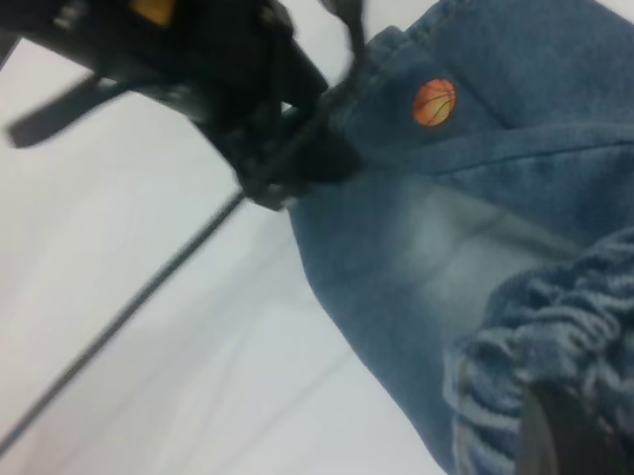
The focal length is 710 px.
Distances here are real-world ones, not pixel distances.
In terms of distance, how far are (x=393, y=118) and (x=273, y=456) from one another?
0.666ft

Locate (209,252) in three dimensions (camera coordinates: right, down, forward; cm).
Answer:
(-7.4, 1.1, 49.1)

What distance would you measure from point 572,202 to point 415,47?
141 millimetres

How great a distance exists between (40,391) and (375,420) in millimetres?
309

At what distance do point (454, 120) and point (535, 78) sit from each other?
46 mm

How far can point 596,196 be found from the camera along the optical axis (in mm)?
324

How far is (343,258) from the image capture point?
15.69 inches

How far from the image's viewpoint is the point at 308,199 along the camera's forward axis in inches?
16.80

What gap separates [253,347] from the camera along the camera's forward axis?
0.439 m

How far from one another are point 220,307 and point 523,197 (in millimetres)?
213

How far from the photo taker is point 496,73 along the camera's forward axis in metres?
0.382

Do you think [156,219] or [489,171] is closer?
[489,171]

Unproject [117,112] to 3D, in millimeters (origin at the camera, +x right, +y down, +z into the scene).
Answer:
(-172, -108, 621)

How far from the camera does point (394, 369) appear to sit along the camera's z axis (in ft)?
1.181

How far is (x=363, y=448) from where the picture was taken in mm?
368

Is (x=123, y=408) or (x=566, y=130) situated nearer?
(x=566, y=130)

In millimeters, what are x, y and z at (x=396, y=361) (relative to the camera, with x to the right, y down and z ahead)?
(40, 62, 360)

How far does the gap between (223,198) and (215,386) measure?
0.130m

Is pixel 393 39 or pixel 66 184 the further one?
pixel 66 184

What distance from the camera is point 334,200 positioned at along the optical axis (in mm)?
415

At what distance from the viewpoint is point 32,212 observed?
0.657m
